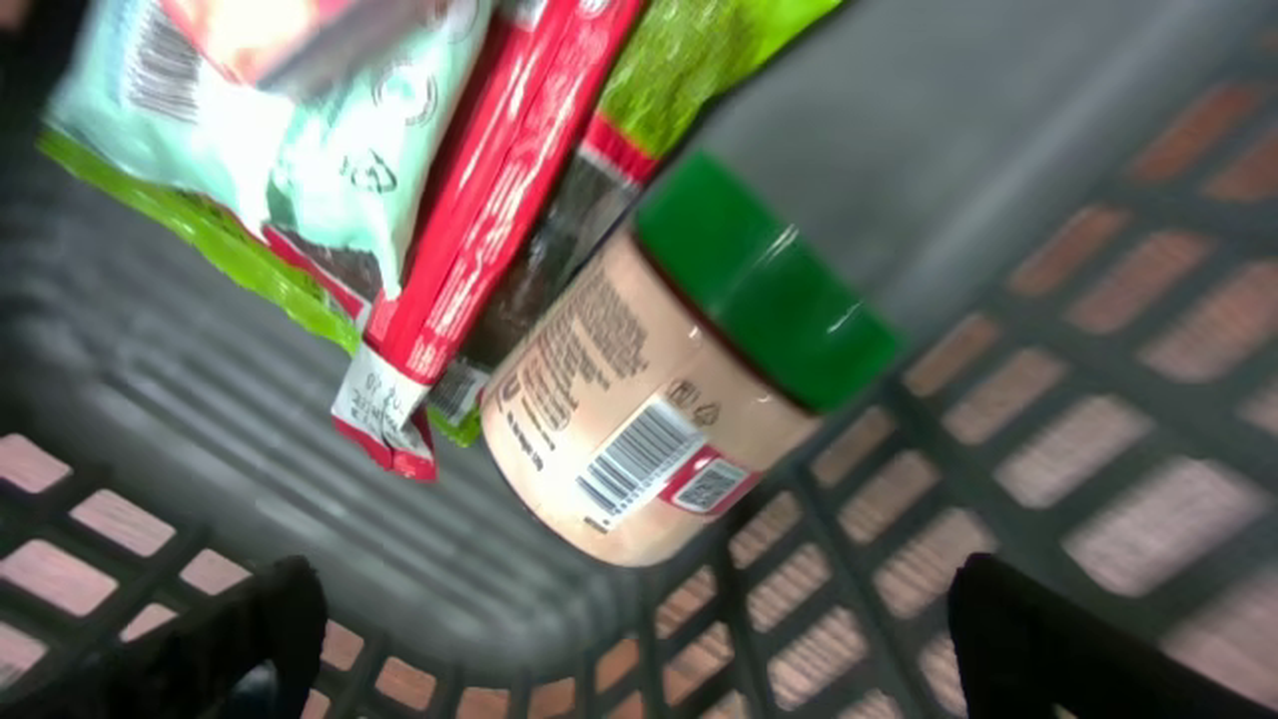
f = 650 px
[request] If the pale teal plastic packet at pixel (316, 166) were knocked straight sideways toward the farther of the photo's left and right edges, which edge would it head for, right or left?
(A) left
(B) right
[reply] (B)
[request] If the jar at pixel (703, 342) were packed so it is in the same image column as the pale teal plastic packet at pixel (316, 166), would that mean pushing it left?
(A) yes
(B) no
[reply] (A)
